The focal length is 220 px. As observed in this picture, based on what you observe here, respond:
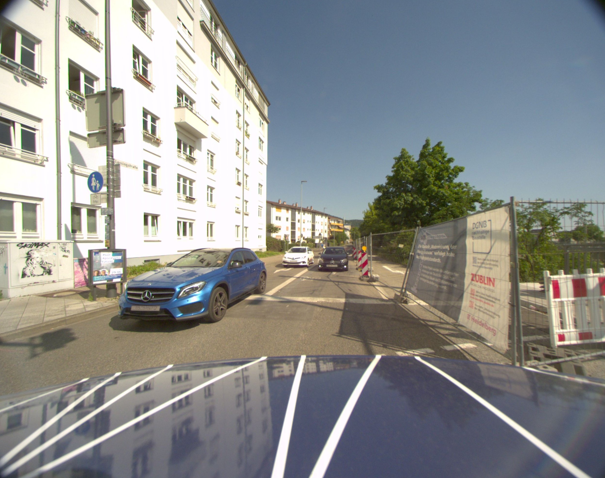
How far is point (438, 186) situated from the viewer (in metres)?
18.0

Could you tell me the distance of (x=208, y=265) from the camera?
617 centimetres

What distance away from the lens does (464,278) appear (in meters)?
3.45

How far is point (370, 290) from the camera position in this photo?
27.3ft

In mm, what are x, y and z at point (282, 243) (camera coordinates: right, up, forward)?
(-3086, -717, 33703)

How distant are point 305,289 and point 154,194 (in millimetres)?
10661

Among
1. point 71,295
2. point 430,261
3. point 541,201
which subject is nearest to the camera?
point 430,261

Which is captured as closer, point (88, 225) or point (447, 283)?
point (447, 283)

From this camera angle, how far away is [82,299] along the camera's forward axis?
6.37 metres

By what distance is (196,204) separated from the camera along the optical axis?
16.1 meters

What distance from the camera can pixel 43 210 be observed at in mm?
8120

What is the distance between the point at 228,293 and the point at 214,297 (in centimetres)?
55

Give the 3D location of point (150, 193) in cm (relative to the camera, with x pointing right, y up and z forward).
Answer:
(-856, 251, 1260)

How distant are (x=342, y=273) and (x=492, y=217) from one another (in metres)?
10.9

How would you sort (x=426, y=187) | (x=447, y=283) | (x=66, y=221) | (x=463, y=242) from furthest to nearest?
1. (x=426, y=187)
2. (x=66, y=221)
3. (x=447, y=283)
4. (x=463, y=242)

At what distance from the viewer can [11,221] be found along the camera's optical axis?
7.43 meters

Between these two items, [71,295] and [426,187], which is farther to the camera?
[426,187]

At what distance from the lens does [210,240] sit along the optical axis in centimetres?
1792

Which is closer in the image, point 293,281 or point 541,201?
point 293,281

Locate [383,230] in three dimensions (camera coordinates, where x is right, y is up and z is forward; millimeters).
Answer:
(11589, 1174, 31882)

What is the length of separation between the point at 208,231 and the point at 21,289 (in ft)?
39.7

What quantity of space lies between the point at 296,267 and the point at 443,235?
41.0ft

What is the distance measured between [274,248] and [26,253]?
87.2 feet
